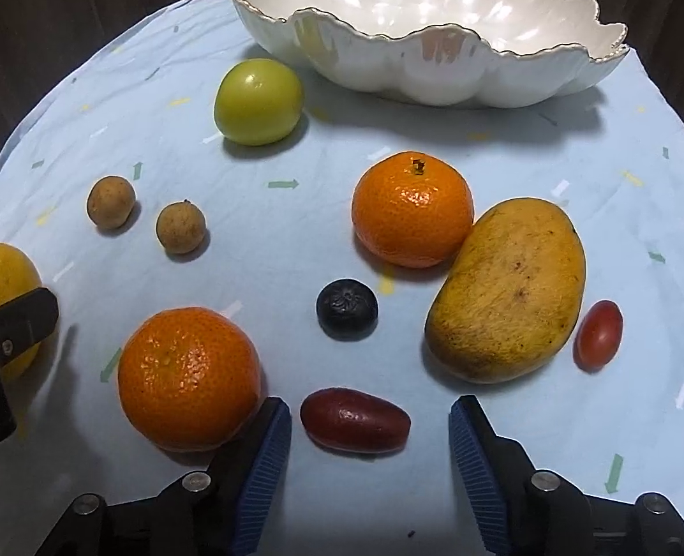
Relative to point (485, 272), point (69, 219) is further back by 5.8 centimetres.
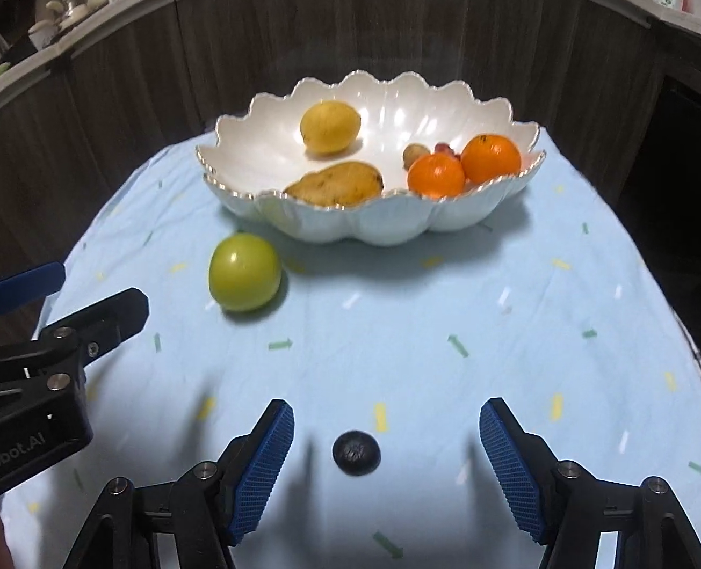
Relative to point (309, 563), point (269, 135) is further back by 20.9 centimetres.
